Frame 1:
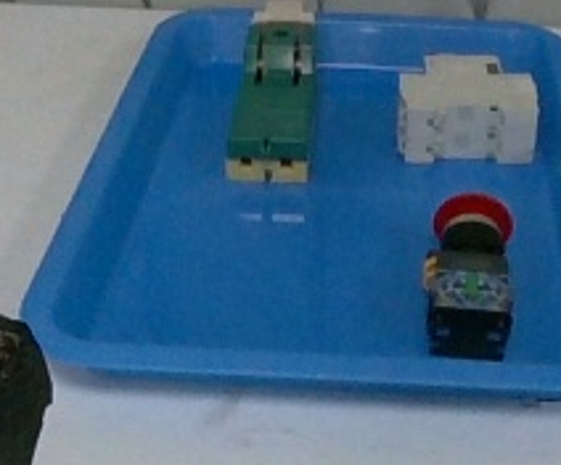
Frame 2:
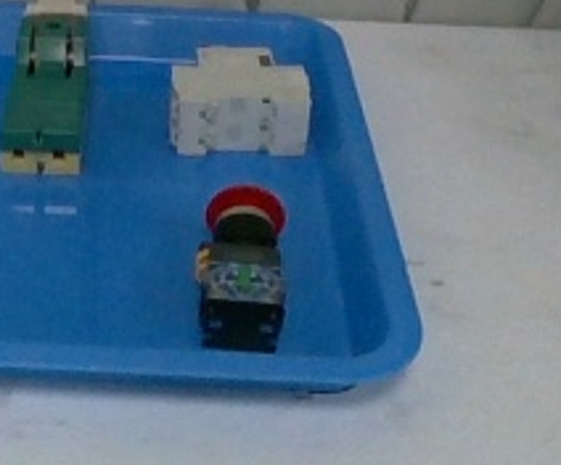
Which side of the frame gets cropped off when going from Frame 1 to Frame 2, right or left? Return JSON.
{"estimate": "left"}

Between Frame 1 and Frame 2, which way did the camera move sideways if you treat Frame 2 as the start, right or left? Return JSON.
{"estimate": "left"}

